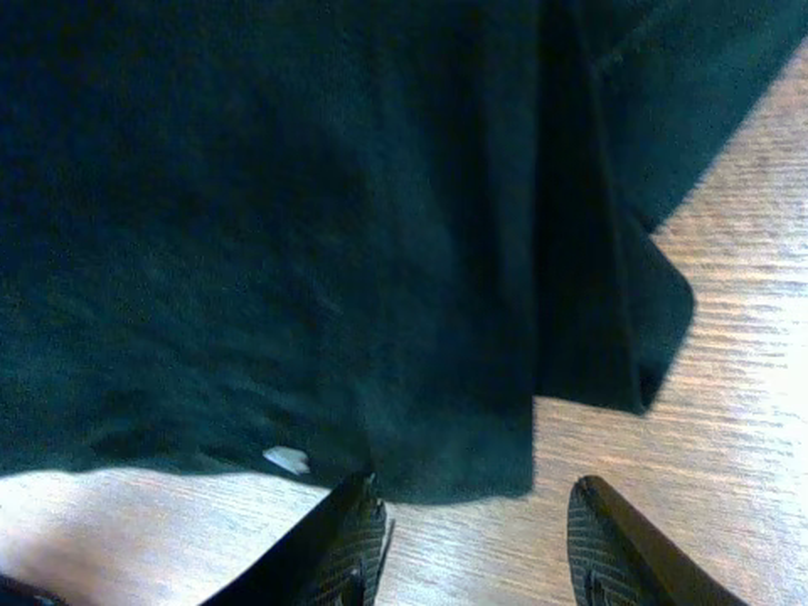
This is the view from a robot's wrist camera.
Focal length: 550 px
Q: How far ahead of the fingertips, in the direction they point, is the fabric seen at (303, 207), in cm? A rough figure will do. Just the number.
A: 4
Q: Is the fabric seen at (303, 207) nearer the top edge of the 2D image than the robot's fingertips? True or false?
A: True.
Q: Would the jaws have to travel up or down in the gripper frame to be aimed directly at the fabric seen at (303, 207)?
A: up
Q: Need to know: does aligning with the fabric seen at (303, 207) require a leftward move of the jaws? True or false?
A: True.
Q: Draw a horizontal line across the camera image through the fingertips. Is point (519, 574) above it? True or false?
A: False.
